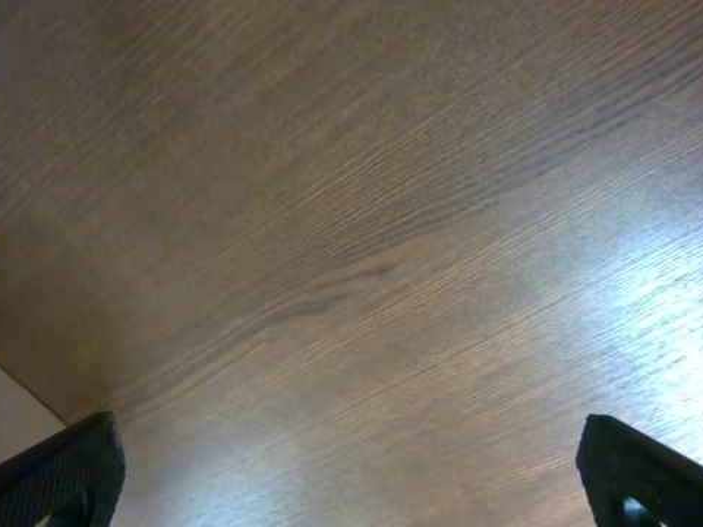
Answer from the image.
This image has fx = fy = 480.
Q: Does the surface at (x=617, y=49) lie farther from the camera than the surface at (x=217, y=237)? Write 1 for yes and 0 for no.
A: 0
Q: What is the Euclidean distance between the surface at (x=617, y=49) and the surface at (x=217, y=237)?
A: Straight line: 0.261 m.
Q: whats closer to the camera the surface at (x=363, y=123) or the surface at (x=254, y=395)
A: The closer one is the surface at (x=363, y=123).
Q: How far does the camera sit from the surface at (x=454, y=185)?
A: That's 0.287 m.
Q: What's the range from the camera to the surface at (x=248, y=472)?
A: About 0.372 m from the camera.
